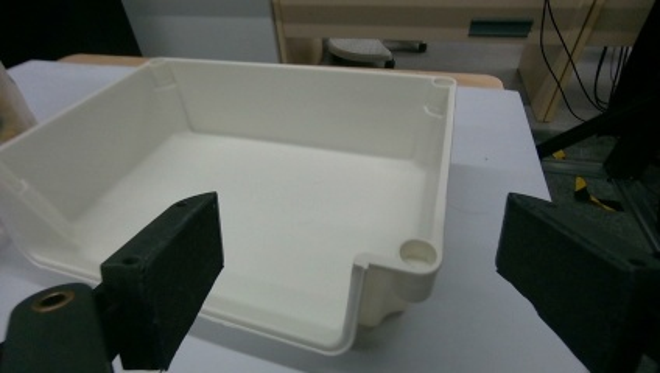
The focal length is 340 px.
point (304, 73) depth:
0.302 meters
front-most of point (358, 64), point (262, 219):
point (262, 219)
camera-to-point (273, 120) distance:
0.339 meters
